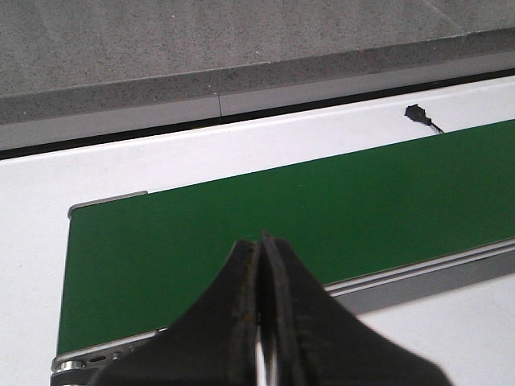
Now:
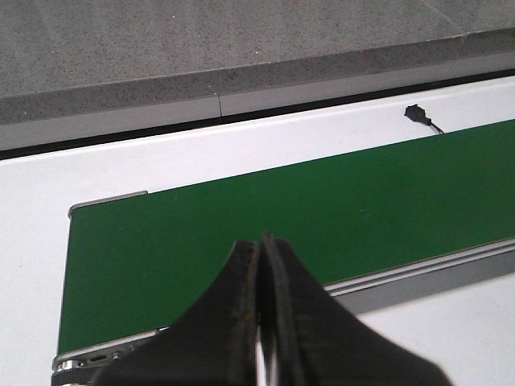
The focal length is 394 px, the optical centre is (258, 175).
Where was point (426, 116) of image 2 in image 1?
[427, 116]
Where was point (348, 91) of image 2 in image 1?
[348, 91]
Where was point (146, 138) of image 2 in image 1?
[145, 138]
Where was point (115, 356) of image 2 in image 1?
[114, 357]
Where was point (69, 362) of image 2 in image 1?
[68, 363]
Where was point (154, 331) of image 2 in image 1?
[154, 332]
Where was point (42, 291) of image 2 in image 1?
[41, 291]
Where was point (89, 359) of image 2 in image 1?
[89, 360]
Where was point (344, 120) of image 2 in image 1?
[344, 120]
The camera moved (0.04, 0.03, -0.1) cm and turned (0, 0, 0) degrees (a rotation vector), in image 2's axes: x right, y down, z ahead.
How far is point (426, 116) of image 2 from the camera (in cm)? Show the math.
Match in image 1: (427, 116)
Lens distortion: small
Without the rotation = (427, 116) rotated by (0, 0, 0) degrees = (427, 116)
Parallax in x = 427 - 426 = 1 px, too small to triangulate
Estimated depth ~ 60.3 cm
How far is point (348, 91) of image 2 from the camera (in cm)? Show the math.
Match in image 1: (348, 91)
Lens distortion: small
Without the rotation = (348, 91) rotated by (0, 0, 0) degrees = (348, 91)
Parallax in x = 348 - 348 = 0 px, too small to triangulate
Estimated depth ~ 62.3 cm
